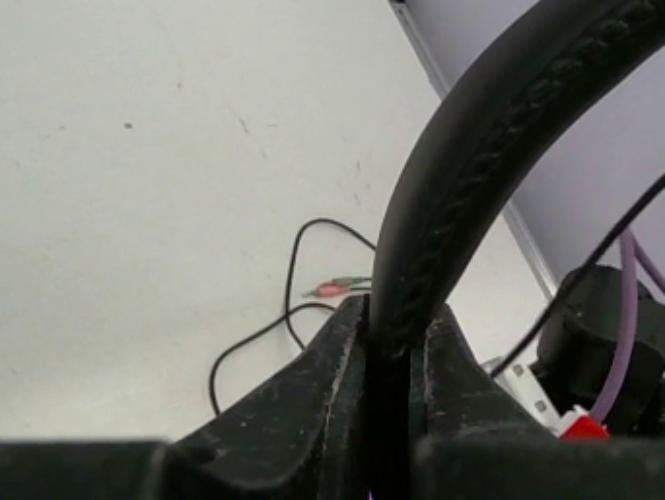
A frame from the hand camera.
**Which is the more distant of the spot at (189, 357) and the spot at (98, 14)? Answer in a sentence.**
Given the spot at (189, 357) and the spot at (98, 14), the farther one from the lens is the spot at (98, 14).

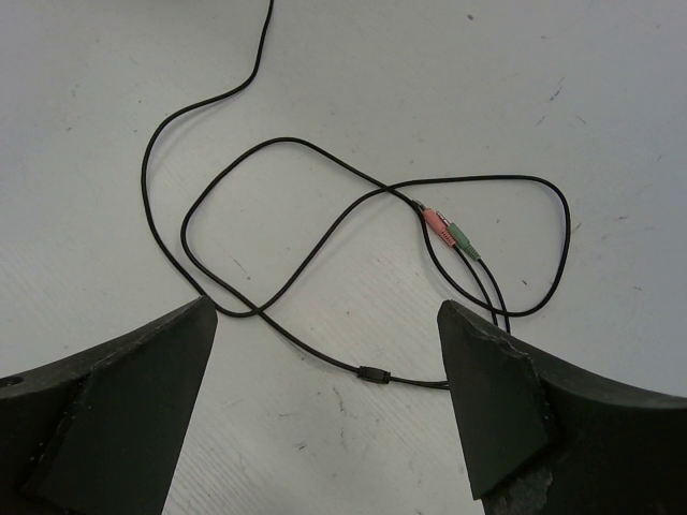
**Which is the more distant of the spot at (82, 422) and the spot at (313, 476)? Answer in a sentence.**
Given the spot at (82, 422) and the spot at (313, 476), the farther one from the lens is the spot at (313, 476).

